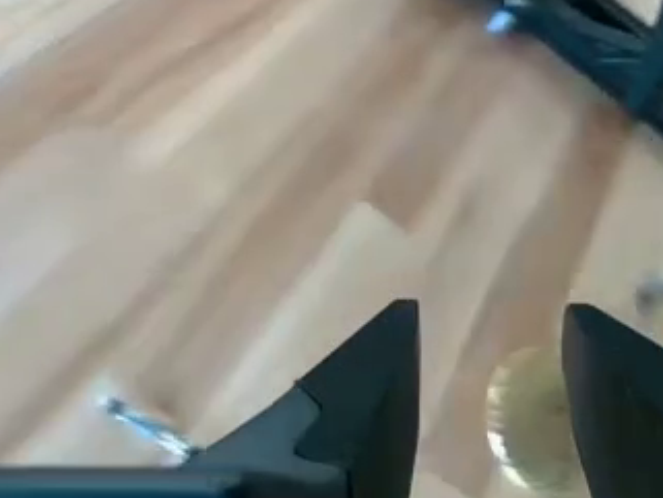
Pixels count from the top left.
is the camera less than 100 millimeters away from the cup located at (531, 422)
no
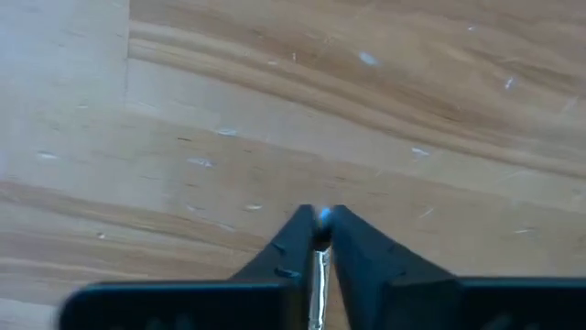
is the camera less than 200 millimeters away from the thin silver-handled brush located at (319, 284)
yes
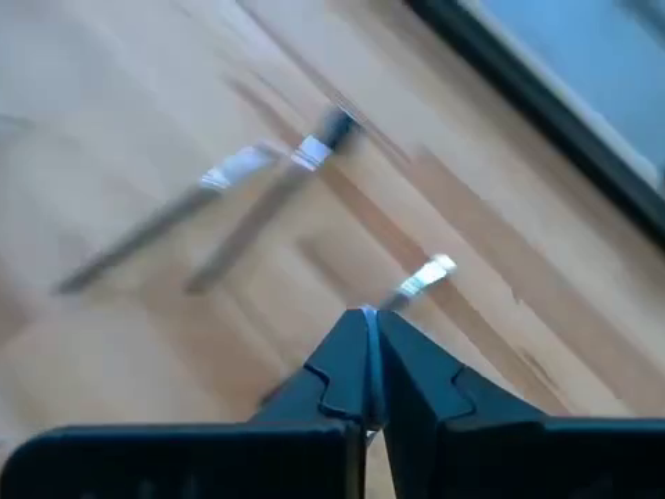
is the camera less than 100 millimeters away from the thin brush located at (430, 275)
no
